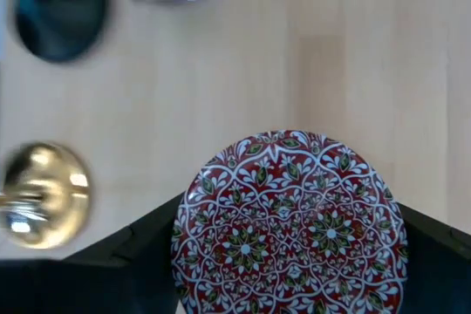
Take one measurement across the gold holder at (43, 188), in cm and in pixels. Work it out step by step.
True size ≈ 6.0 cm
Edge pixels: (7, 234), (79, 159)
Size in the image = √((79 - 7)² + (234 - 159)²) = 104 px
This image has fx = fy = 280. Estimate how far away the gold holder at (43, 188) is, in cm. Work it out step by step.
Depth = focal length × true size / size in the image = 280 × 6.0 / 104 = 16.2 cm
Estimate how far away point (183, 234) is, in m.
0.07
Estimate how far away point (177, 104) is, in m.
0.16
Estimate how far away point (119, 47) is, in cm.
16.8
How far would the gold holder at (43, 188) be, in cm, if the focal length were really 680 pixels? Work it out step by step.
Depth = focal length × true size / size in the image = 680 × 6.0 / 104 = 39.2 cm
